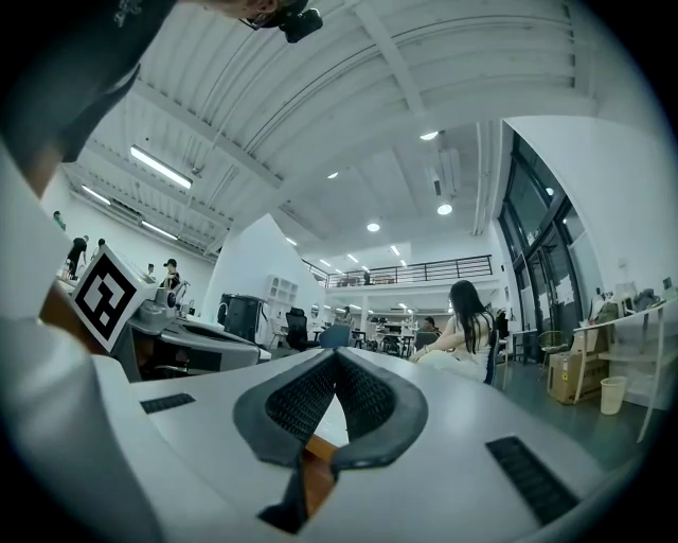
distance from camera to the spot at (245, 254): 3.41 m
depth of the spot at (408, 168): 4.10 m
the spot at (221, 223) depth estimate: 2.92 m
straight-line distance the spot at (322, 159) to the spot at (414, 250): 5.76 m
closer one (the spot at (322, 159), the spot at (252, 263)): the spot at (322, 159)
